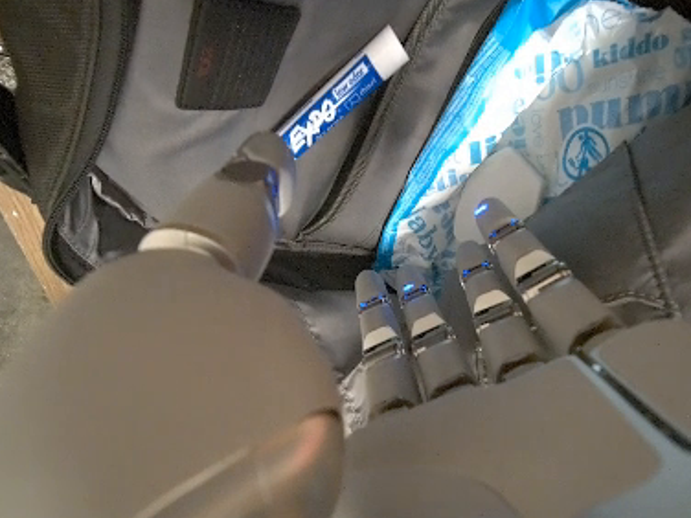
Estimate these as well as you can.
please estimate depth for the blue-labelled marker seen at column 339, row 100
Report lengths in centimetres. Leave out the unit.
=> 22
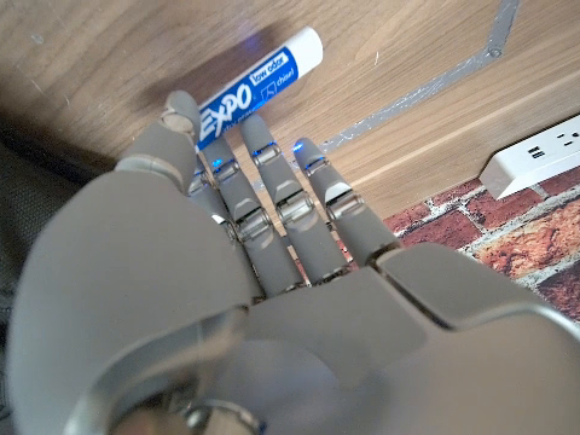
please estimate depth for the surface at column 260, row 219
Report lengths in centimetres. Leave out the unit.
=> 12
